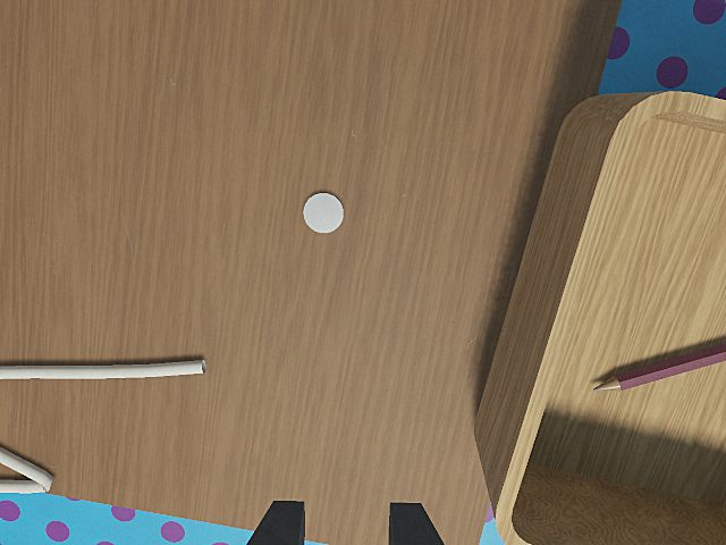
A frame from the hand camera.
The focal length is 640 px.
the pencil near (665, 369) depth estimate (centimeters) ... 31.1
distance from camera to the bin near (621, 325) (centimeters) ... 31.5
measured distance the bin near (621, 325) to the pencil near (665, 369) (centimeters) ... 2.9
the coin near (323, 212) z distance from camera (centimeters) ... 30.8
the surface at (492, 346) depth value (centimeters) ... 32.4
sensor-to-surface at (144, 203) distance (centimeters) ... 31.3
